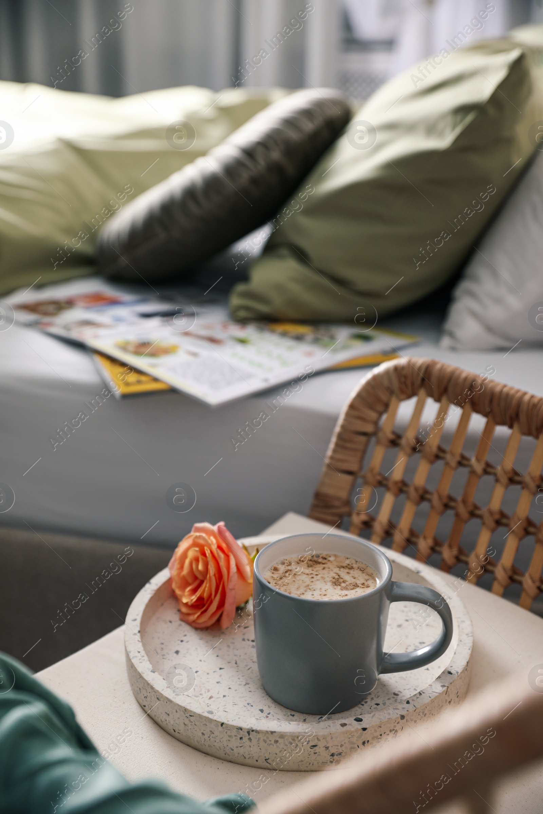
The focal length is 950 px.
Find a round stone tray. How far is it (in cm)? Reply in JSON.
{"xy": [239, 701], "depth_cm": 60.9}
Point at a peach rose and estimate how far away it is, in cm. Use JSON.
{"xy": [210, 576], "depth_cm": 66.0}
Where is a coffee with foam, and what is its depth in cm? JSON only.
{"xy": [321, 576], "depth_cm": 60.8}
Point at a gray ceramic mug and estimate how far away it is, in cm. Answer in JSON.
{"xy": [332, 630], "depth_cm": 57.3}
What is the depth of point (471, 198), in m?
1.209
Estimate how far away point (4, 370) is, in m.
1.167
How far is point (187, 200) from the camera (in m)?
1.342
